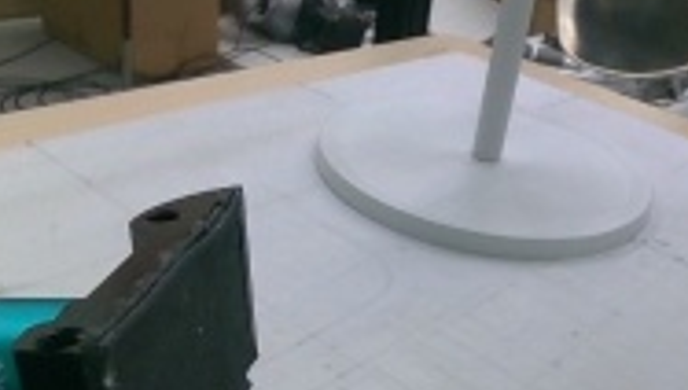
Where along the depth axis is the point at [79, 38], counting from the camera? 2.490 m
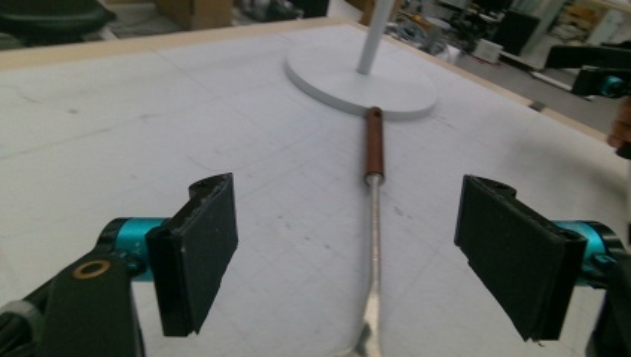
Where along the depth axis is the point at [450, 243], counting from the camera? 0.243 m
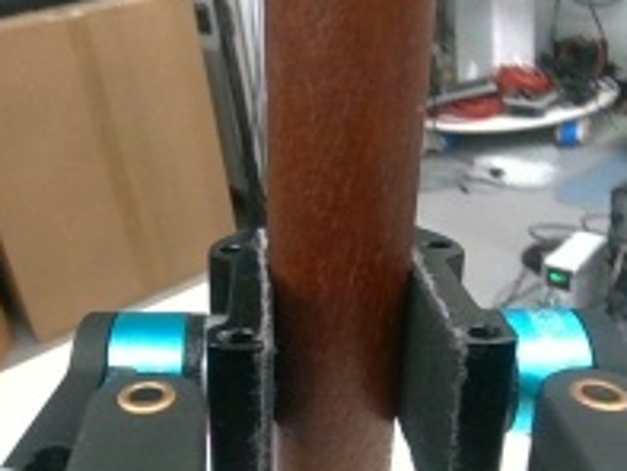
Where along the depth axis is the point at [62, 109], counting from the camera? 1.916 m
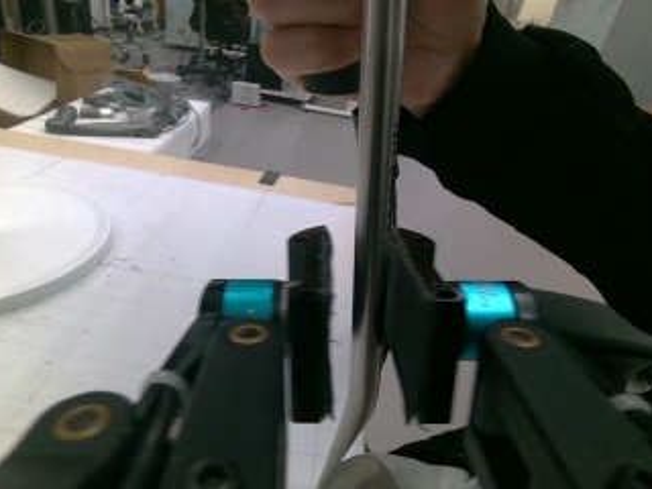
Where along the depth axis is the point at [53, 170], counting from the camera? 0.497 m
